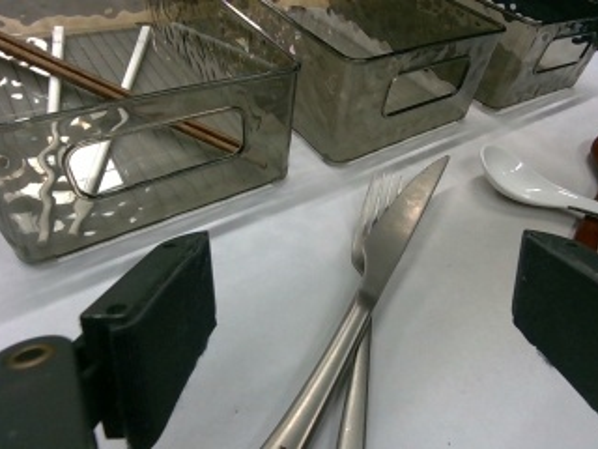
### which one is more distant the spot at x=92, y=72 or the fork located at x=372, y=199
spot at x=92, y=72

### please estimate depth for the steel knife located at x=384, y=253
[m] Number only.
0.209

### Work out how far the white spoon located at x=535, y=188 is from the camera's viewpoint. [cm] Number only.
26.4

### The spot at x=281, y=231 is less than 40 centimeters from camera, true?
yes

